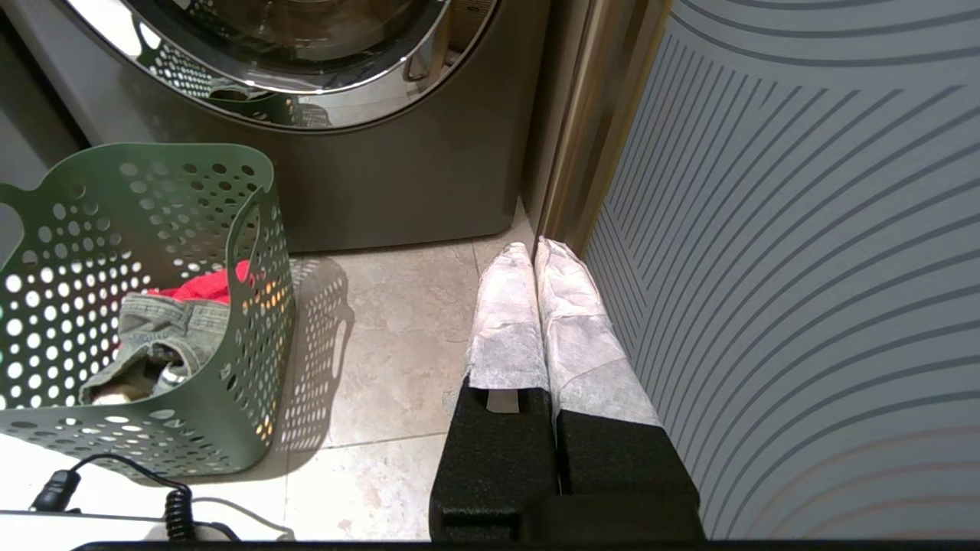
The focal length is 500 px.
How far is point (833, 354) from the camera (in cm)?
23.2
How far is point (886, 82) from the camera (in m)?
0.198
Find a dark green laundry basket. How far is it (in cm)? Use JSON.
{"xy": [148, 213], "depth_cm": 72.8}
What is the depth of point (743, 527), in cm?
30.8
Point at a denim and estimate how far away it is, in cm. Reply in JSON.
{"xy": [171, 331], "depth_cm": 64.0}
